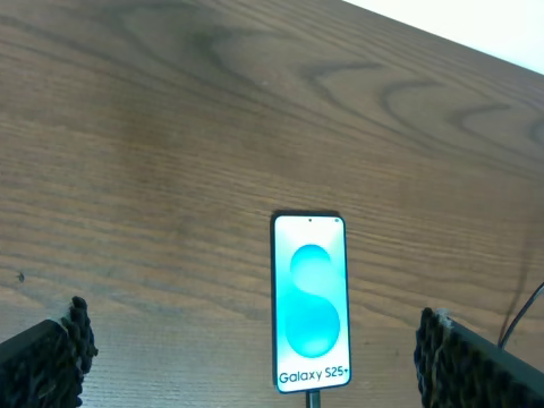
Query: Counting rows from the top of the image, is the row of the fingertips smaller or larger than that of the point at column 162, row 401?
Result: smaller
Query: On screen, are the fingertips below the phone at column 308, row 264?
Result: yes
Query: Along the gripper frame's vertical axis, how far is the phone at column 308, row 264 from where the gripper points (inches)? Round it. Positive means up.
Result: -5
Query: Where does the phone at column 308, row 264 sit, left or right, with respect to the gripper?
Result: right
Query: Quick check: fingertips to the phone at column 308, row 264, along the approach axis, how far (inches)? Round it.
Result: 8
